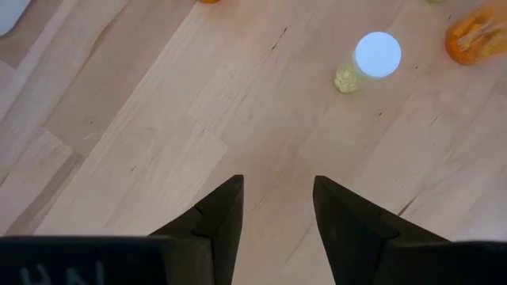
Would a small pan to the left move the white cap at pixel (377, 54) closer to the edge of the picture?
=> yes
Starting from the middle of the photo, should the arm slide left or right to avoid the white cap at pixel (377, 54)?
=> left
